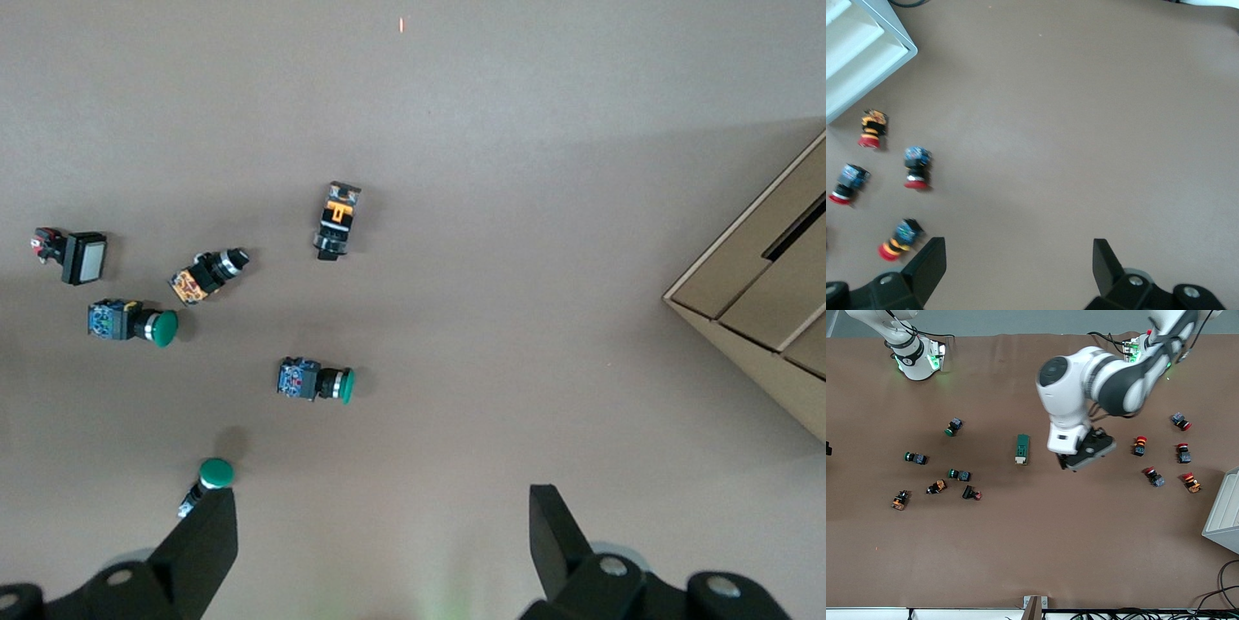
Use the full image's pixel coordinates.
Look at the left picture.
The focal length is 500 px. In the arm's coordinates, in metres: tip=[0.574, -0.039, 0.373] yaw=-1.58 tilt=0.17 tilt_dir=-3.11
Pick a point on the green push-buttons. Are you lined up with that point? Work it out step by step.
Green push-buttons: pixel (313, 380)
Where the gripper would land: (398, 267)
Error right in the picture ≈ -0.094 m
Error up in the picture ≈ -0.114 m
Picture right, in the arm's axes = (cos(yaw), sin(yaw)) = (cos(-1.58), sin(-1.58)) = (-0.009, -1.000)
Picture up, in the arm's axes = (-sin(yaw), cos(yaw)) = (1.000, -0.009)
Move = error right * picture right + error up * picture up = -0.094 * (-0.009, -1.000) + (-0.114) * (1.000, -0.009) = (-0.113, 0.095) m
New position = tip + move = (0.574, -0.039) + (-0.113, 0.095) = (0.461, 0.056) m
Length of the move = sqrt((-0.113)^2 + 0.095^2) = 0.148 m
Lined up (within 0.02 m)? 0.148 >= 0.02, so no
